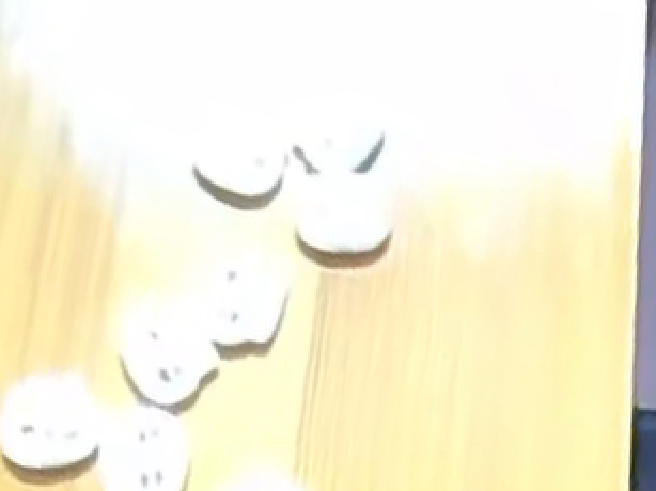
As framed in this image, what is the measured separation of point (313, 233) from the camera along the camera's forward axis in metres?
0.366

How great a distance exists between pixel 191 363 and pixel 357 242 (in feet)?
0.161

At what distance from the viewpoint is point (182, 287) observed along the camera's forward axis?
36.1 centimetres

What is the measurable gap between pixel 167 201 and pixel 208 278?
2.3cm

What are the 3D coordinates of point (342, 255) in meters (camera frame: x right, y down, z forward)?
(0.004, 0.002, 0.365)

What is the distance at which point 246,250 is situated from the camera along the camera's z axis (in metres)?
0.365

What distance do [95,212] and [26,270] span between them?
0.84 inches

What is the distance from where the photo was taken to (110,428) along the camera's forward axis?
34.7 centimetres

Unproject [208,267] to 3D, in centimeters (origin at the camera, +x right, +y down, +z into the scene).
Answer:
(-2.8, 0.5, 36.3)

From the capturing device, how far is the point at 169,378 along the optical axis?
13.88 inches

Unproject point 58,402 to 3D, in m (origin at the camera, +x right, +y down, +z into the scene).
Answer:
(-0.061, 0.036, 0.349)

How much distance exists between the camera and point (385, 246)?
0.368 m

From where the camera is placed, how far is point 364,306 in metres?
0.363

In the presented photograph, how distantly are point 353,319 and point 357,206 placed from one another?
0.028 metres

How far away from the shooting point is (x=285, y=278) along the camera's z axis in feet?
1.189

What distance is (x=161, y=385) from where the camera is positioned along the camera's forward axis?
0.352 m

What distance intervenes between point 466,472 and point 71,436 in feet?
0.294
